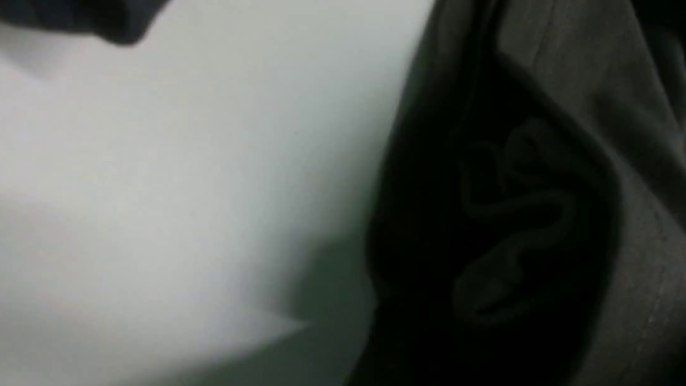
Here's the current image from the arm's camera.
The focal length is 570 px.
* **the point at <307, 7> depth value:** 4.2 inches
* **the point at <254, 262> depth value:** 3.9 inches
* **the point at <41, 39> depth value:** 3.2 inches
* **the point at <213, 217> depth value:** 3.7 inches
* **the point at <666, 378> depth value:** 3.9 inches
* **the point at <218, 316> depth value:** 3.7 inches
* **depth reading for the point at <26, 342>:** 3.1 inches
